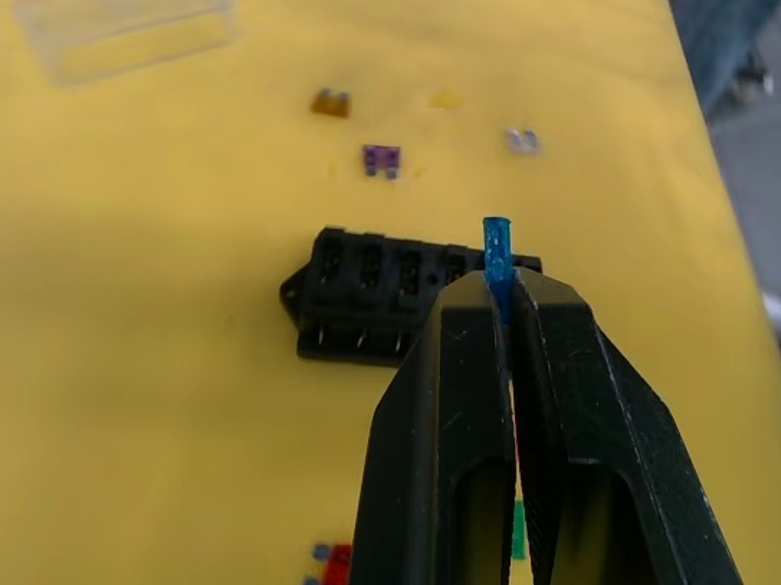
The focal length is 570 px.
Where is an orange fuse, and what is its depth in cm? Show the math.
Pixel: (328, 104)
Edges: (314, 98), (350, 106)
Span in pixels = √((350 − 314)² + (106 − 98)²) = 37 px
Physical span ≈ 1.9 cm
Depth = focal length × physical span / span in pixels = 570 × 1.9 / 37 = 29.3 cm
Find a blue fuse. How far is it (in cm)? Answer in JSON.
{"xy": [498, 246], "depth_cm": 9.5}
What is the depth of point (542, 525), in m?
0.065
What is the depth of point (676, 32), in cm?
42.5
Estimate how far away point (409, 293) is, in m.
0.207
